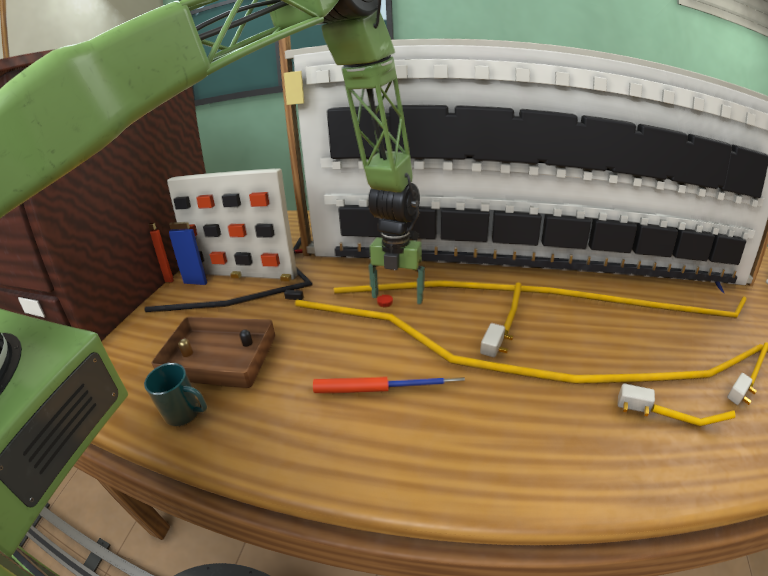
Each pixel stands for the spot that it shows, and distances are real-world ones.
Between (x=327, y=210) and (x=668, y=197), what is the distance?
101.0cm

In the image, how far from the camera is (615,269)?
103.4 centimetres

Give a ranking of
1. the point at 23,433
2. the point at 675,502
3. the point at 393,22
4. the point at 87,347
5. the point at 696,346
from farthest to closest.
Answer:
the point at 393,22 → the point at 696,346 → the point at 675,502 → the point at 87,347 → the point at 23,433

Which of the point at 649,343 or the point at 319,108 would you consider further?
the point at 319,108

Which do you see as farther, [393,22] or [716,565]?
[393,22]

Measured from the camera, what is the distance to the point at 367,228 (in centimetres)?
110.7

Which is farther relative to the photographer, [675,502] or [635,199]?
[635,199]

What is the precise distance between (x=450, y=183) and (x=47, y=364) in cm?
97.9

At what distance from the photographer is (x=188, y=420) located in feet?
2.131

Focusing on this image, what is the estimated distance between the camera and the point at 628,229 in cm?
94.6

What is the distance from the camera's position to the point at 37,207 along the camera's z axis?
2.105 feet

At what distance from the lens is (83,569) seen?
0.841 metres

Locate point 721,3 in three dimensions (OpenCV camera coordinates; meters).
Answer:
(1.925, -1.623, 1.222)

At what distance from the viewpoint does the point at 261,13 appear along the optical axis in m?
0.421

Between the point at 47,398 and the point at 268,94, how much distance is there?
7.581 feet

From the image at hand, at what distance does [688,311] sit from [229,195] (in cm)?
130.2

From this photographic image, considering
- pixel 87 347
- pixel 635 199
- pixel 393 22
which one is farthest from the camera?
pixel 393 22

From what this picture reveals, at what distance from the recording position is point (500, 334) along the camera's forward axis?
79.6 cm

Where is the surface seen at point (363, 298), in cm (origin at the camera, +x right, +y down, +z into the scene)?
(-5.3, 2.7, 101.2)

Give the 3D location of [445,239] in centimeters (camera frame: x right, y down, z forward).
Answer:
(17.0, -13.4, 107.9)

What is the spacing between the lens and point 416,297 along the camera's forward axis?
1.005 metres

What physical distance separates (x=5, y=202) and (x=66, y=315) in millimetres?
797

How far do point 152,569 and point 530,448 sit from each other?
1281mm
